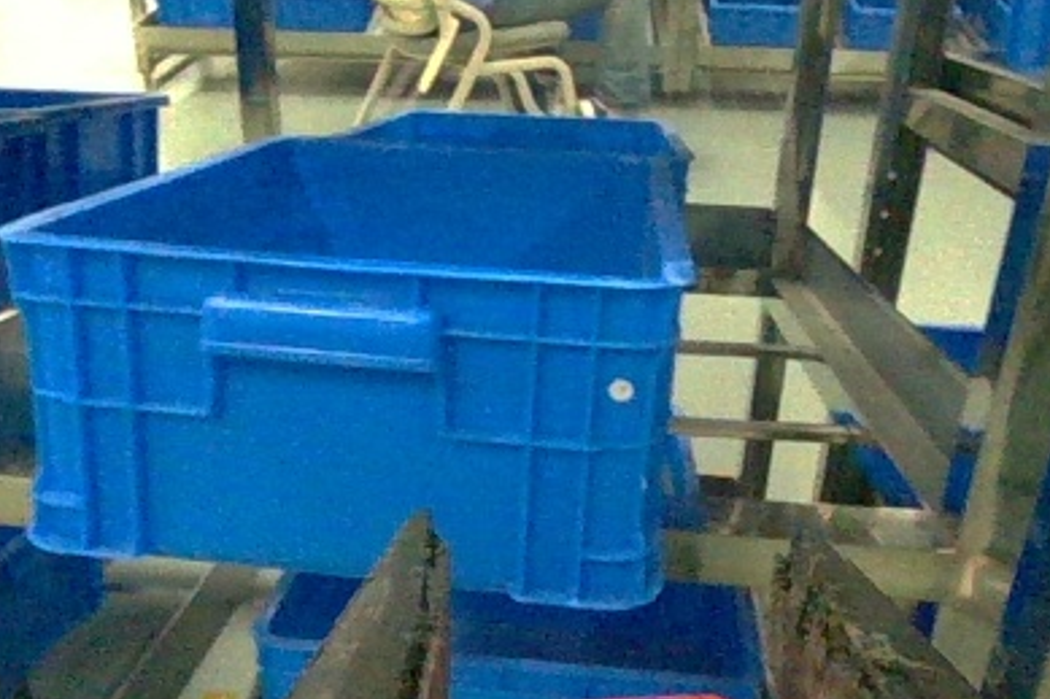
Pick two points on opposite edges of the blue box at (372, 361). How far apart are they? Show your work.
Physical size ≈ 30.8 cm
Opposite edges: (30, 333), (670, 387)
Size in pixels = √((670 - 30)² + (387 - 333)²) = 642 px
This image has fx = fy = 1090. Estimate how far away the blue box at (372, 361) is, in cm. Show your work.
Distance = focal length × physical size / size in pixels = 1090 × 30.8 / 642 = 52.3 cm
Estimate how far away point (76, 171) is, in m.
1.13
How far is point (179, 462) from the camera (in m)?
0.53
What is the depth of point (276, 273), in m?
0.49
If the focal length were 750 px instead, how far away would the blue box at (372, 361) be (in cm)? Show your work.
Distance = focal length × physical size / size in pixels = 750 × 30.8 / 642 = 36.0 cm
